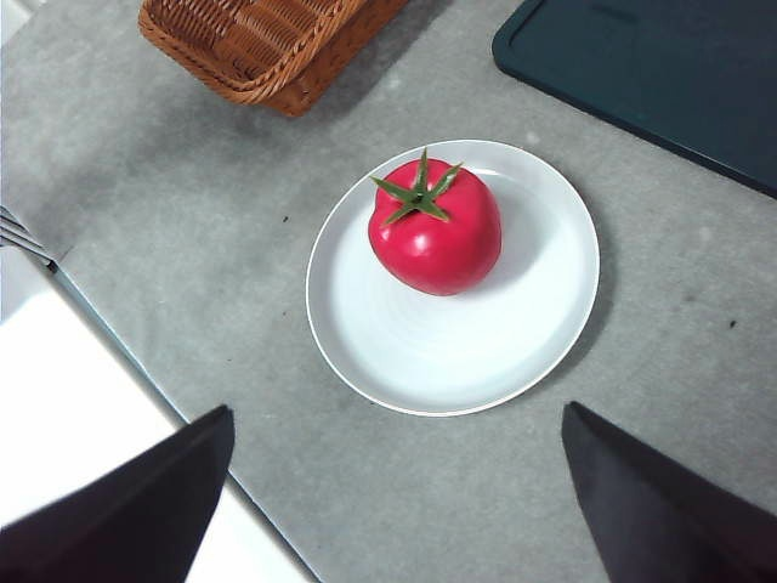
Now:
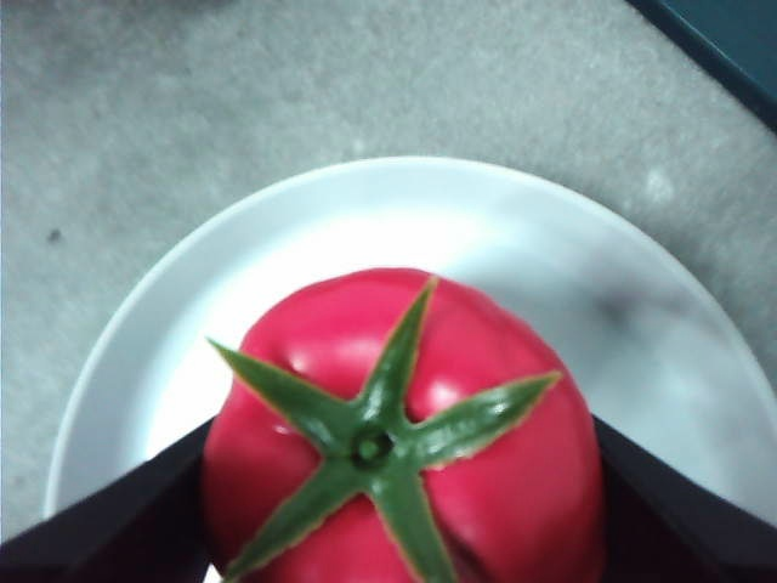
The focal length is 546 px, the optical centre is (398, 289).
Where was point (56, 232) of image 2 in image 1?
[286, 217]
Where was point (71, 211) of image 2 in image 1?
[291, 207]
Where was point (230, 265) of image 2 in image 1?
[363, 204]
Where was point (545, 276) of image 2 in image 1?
[490, 179]
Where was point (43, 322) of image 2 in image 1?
[286, 251]
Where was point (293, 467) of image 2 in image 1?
[398, 203]
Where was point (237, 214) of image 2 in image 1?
[364, 181]
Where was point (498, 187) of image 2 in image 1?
[463, 148]
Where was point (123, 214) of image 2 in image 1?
[314, 203]
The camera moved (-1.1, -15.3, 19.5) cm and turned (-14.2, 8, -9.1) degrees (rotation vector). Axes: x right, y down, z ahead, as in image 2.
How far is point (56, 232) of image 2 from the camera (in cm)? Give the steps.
In image 1: (286, 217)
Lens distortion: small
With the camera's turn undone = (286, 217) rotated by (14.2, -8, 9.1) degrees = (218, 40)
Parallax in y = 40 - 232 = -192 px
Pixels from centre = 40 - 289 = -249 px
Depth = (focal length · move down - pixels from centre · move ahead) / parallax = (546 · (-15.3) - (-249) · 19.5) / (-192) = (-8353.8 - (-4855.5)) / (-192) = -3498.3 / (-192) = 18.2 cm
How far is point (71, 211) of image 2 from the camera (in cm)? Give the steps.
In image 1: (291, 207)
Lens distortion: small
With the camera's turn undone = (291, 207) rotated by (14.2, -8, 9.1) degrees = (225, 29)
Parallax in y = 29 - 211 = -182 px
Pixels from centre = 29 - 289 = -260 px
Depth = (focal length · move down - pixels from centre · move ahead) / parallax = (546 · (-15.3) - (-260) · 19.5) / (-182) = (-8353.8 - (-5070)) / (-182) = -3283.8 / (-182) = 18.0 cm
